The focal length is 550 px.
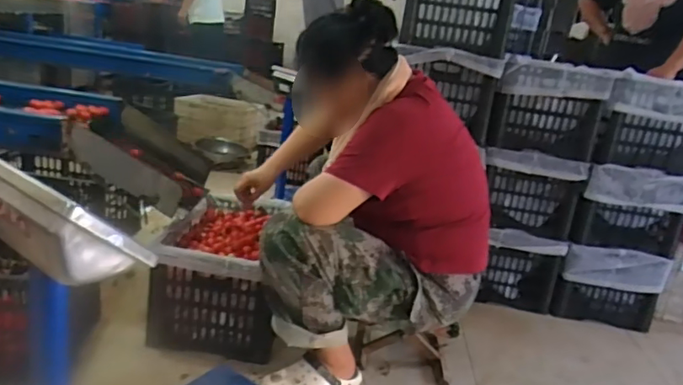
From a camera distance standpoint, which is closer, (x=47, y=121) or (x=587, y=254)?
(x=47, y=121)

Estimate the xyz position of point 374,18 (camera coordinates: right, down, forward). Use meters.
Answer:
(0.065, -0.347, 1.088)

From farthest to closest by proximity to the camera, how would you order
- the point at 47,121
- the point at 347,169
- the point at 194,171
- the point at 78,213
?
the point at 194,171, the point at 47,121, the point at 347,169, the point at 78,213

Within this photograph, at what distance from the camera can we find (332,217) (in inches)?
46.24

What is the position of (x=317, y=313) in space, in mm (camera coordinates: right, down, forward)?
(-54, 269, 1211)

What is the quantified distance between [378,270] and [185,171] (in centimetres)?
73.2

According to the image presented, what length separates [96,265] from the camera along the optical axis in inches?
24.42

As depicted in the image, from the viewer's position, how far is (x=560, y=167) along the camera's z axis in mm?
1737

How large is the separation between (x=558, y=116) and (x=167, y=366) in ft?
4.392

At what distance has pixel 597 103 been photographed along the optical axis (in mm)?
1656

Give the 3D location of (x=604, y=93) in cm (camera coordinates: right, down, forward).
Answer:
(78.5, -29.7, 163.6)

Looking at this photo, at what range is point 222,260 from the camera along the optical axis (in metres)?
1.344

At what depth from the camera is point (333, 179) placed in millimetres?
1147

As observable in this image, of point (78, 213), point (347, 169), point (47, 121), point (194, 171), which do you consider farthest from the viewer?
point (194, 171)

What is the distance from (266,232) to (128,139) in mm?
700

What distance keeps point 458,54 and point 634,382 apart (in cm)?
107.6

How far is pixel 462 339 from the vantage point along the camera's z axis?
1.643 metres

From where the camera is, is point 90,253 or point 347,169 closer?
point 90,253

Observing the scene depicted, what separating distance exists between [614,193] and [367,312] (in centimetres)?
97.5

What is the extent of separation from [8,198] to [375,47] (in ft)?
2.487

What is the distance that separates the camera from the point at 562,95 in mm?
1665

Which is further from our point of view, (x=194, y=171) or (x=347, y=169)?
(x=194, y=171)

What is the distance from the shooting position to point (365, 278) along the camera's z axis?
1.196 meters
